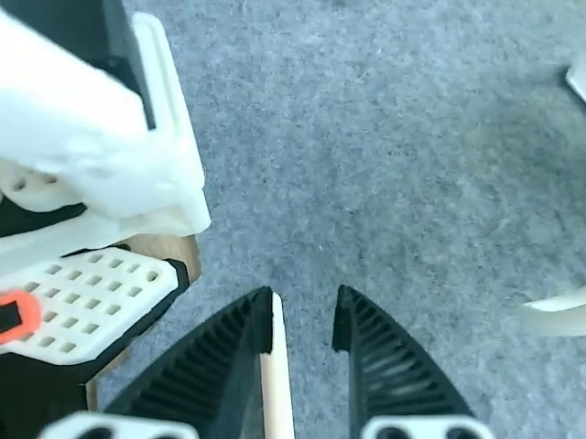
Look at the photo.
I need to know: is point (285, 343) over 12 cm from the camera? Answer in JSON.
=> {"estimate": true}
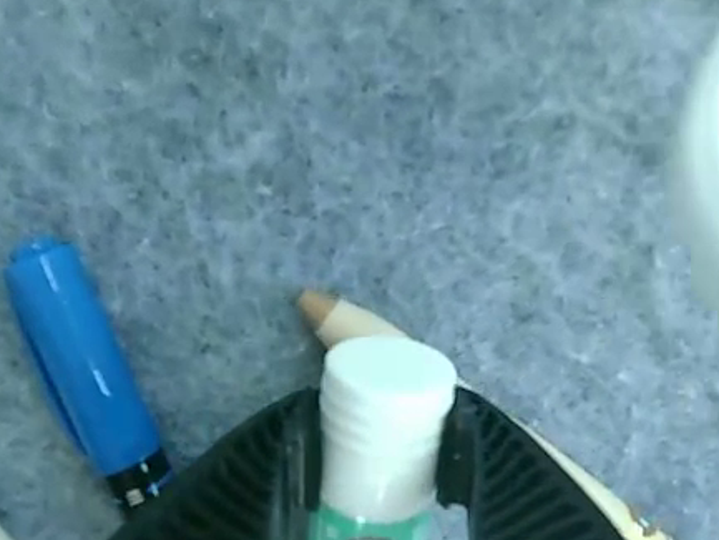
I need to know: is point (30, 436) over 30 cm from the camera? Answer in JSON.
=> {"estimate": false}
